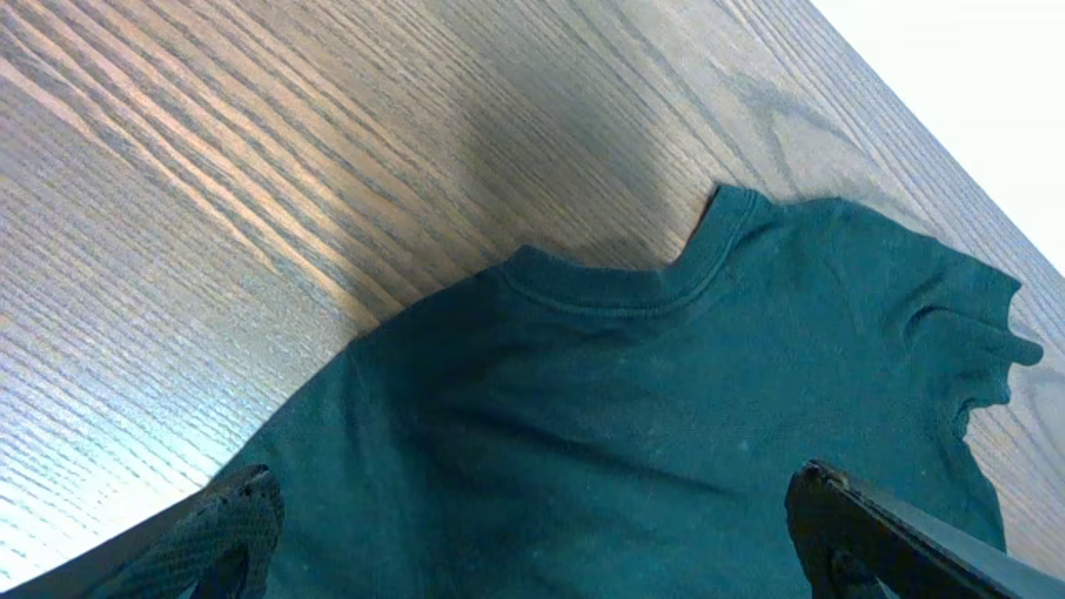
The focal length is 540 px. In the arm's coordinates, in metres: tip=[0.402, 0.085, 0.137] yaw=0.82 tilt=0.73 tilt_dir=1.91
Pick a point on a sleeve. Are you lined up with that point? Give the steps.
Sleeve: pixel (929, 297)
Going straight down, the gripper lands at: (403, 434)
Gap right in the image ~ 0.343 m
Gap up in the image ~ 0.084 m
Image right, in the arm's axes = (cos(yaw), sin(yaw)) = (cos(0.82), sin(0.82)) = (0.682, 0.731)
Image up, in the arm's axes = (-sin(yaw), cos(yaw)) = (-0.731, 0.682)
Move = gap right * image right + gap up * image up = 0.343 * (0.682, 0.731) + 0.084 * (-0.731, 0.682) = (0.173, 0.308) m
New position = tip + move = (0.402, 0.085) + (0.173, 0.308) = (0.575, 0.393) m
Length of the move = sqrt(0.173**2 + 0.308**2) = 0.353 m
Lined up (within 0.02 m)? 0.353 >= 0.02, so no
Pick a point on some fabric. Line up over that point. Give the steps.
Fabric: pixel (544, 443)
Going straight down, the gripper lands at: (403, 434)
Gap right in the image ~ 0.064 m
Gap up in the image ~ -0.004 m
Image right, in the arm's axes = (cos(yaw), sin(yaw)) = (cos(0.82), sin(0.82)) = (0.682, 0.731)
Image up, in the arm's axes = (-sin(yaw), cos(yaw)) = (-0.731, 0.682)
Move = gap right * image right + gap up * image up = 0.064 * (0.682, 0.731) + (-0.004) * (-0.731, 0.682) = (0.047, 0.044) m
New position = tip + move = (0.402, 0.085) + (0.047, 0.044) = (0.449, 0.129) m
Length of the move = sqrt(0.047**2 + 0.044**2) = 0.064 m
Lined up already (within 0.02 m)? 0.064 >= 0.02, so no
